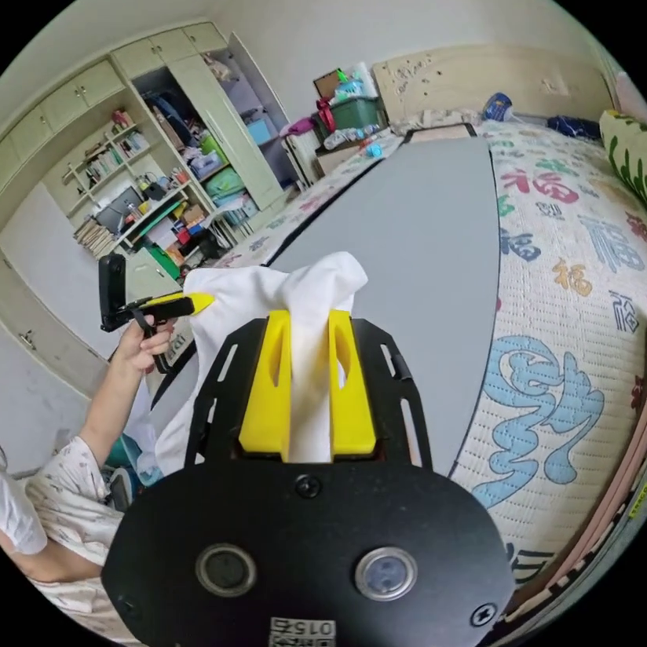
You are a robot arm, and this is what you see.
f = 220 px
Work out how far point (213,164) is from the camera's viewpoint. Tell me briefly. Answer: Estimated at 6.6 ft.
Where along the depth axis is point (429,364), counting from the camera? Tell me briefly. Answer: I'd say 0.8 ft.
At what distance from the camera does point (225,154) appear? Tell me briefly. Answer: Maybe 6.6 ft.
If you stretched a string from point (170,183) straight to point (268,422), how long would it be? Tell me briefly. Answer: I get 10.0 ft.
